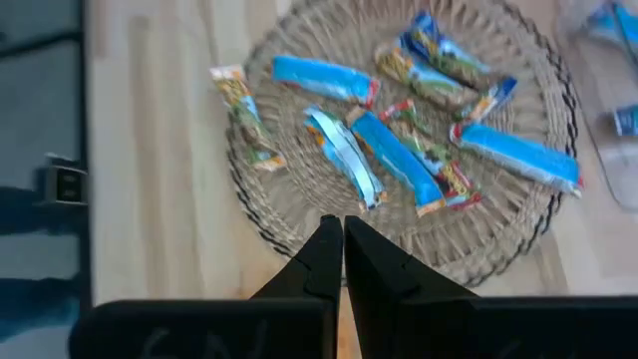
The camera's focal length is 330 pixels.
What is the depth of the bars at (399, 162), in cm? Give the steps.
Real size ~ 11.3 cm
Endpoints: (361, 117), (434, 202)
Apparent size = sqrt((434 - 361)**2 + (202 - 117)**2) = 112 px
Depth = focal length * real size / apparent size = 330 * 11.3 / 112 = 33.3 cm
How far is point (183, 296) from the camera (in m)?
0.363
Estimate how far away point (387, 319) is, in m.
0.065
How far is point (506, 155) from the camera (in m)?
0.307
